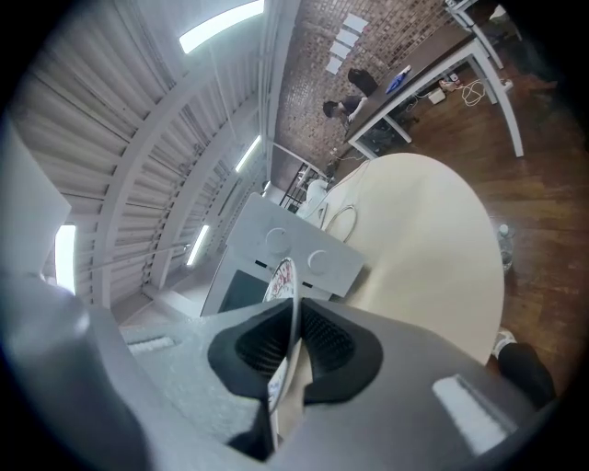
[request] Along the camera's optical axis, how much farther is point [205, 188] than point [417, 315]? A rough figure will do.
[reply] 3.0 meters
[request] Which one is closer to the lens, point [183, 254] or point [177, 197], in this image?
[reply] point [177, 197]
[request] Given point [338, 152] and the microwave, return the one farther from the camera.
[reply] point [338, 152]
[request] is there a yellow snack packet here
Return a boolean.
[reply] false
